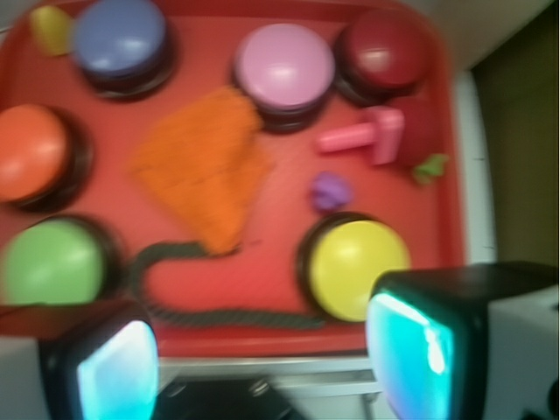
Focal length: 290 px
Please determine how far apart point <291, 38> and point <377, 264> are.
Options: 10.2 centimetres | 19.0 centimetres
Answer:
19.0 centimetres
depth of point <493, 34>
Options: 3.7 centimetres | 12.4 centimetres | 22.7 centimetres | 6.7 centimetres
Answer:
22.7 centimetres
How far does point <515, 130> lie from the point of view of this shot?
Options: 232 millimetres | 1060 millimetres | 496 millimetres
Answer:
232 millimetres
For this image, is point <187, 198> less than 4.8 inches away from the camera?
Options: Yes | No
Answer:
No
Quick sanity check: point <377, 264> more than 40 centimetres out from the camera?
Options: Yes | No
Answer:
No
